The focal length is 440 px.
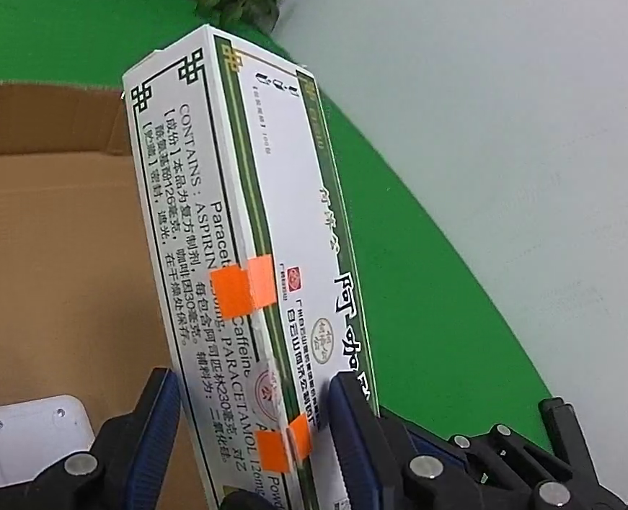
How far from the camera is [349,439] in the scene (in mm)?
95

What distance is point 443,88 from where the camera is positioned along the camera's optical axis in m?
0.676

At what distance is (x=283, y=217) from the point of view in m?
0.115

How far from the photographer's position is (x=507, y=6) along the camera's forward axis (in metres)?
0.571

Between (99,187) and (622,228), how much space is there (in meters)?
0.629

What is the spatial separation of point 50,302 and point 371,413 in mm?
243

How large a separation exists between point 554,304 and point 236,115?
2.020 ft

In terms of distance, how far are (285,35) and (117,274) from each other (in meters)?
0.802

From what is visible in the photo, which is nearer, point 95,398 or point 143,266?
point 95,398

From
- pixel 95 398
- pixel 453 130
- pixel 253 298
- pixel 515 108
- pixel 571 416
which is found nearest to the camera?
pixel 253 298

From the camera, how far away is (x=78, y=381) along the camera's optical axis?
0.771 feet

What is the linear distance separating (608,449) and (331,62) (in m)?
0.848

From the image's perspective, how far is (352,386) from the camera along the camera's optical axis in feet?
0.374

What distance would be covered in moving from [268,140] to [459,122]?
0.631 m

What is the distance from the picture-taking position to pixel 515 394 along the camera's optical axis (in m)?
0.516

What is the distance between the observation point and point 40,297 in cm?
25.3

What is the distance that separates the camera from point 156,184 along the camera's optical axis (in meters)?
0.114

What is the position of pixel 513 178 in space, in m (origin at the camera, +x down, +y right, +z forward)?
(-0.115, 0.303, 0.615)

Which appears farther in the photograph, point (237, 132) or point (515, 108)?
point (515, 108)

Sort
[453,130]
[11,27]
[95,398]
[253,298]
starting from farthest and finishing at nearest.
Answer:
[453,130] → [11,27] → [95,398] → [253,298]

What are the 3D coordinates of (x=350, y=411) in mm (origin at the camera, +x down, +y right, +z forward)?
(38, 10, 102)

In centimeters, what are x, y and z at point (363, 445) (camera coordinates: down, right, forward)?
(4.0, 1.1, 8.9)
